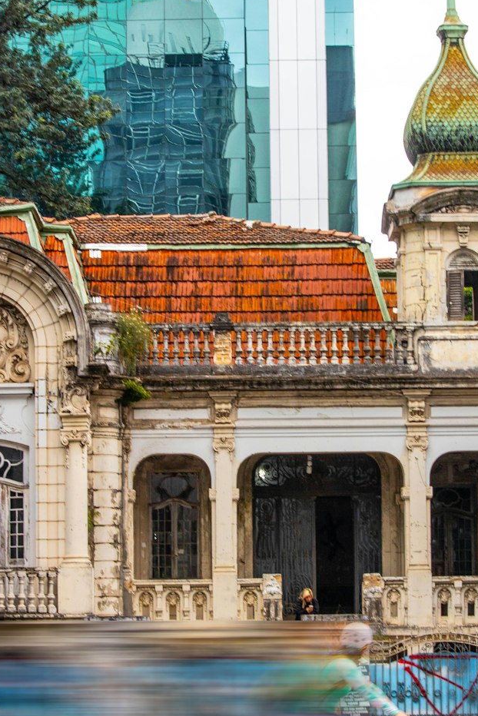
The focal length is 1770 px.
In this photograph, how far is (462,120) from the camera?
32.9 metres

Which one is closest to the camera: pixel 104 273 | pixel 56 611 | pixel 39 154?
pixel 56 611

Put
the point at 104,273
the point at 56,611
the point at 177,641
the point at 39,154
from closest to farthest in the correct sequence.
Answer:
the point at 177,641
the point at 56,611
the point at 104,273
the point at 39,154

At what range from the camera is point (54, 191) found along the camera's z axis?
46127mm

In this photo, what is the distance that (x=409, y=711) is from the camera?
2649 cm

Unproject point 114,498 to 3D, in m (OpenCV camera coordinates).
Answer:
(-2.12, 2.41, 30.37)

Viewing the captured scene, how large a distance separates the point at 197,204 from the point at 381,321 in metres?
36.4

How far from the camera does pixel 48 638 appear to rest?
47.5 feet

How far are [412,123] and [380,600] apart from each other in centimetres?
895

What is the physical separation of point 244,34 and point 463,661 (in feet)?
158

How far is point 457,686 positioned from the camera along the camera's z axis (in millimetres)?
26486

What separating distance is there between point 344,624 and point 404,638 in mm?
14241

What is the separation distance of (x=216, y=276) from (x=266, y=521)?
4867 mm

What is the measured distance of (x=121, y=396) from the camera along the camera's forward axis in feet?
101

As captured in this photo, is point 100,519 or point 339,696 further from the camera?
point 100,519

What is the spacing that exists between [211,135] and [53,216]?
24.0 meters

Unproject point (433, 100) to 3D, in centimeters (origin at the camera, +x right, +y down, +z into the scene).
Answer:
(366, -486, 3338)

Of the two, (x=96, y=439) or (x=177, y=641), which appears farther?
(x=96, y=439)

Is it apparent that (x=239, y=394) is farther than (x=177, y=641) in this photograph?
Yes

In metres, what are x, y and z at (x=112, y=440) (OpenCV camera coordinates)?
(-2.17, 1.42, 30.41)

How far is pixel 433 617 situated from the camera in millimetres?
30968

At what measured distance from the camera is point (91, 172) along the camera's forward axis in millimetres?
68890

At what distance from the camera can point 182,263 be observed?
3427 centimetres
